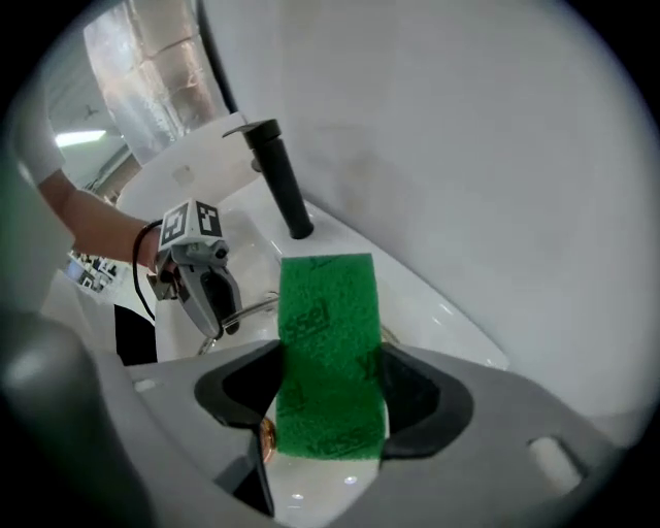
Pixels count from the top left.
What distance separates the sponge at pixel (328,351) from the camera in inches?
3.4 in.
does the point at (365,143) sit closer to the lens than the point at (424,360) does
Nope.
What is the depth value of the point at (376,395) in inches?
2.9 in.
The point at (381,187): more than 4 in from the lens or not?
Yep.
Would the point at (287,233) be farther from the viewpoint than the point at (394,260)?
Yep.
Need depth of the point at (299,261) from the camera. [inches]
4.2 in.
